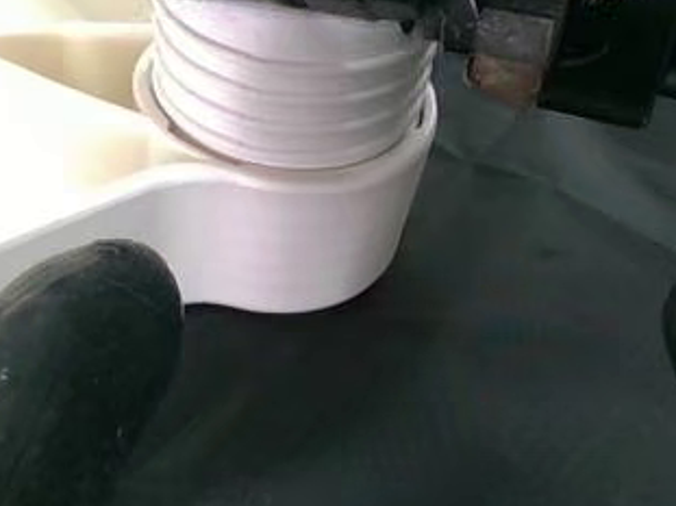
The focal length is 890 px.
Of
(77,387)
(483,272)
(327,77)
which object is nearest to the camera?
(77,387)

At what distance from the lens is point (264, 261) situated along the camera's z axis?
16.7 cm

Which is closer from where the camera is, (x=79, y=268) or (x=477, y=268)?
(x=79, y=268)

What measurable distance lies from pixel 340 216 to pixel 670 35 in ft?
0.25

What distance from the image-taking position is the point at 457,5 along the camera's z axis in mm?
88

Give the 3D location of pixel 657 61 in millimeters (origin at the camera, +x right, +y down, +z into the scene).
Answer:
(36, -22, 100)

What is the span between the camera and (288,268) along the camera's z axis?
0.17 m

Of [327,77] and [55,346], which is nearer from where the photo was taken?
[55,346]

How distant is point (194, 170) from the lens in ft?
0.49

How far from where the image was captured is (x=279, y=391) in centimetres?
17.1

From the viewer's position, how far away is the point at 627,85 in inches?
4.06

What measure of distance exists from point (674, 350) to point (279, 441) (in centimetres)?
8.5

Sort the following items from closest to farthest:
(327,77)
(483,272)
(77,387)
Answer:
(77,387) < (327,77) < (483,272)

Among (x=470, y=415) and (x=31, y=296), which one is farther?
(x=470, y=415)

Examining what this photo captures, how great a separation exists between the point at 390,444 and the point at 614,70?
0.293ft

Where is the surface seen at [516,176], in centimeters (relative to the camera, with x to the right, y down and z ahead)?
(4.8, -2.0, 23.5)

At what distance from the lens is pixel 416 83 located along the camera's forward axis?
15.2 centimetres

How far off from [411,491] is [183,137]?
7.5 centimetres

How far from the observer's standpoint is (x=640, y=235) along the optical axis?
227 mm

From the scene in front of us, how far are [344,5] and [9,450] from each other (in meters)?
0.05

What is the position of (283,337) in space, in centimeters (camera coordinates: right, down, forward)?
(-1.1, 1.7, 18.0)

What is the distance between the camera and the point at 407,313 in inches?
7.55

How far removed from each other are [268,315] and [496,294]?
5.4cm
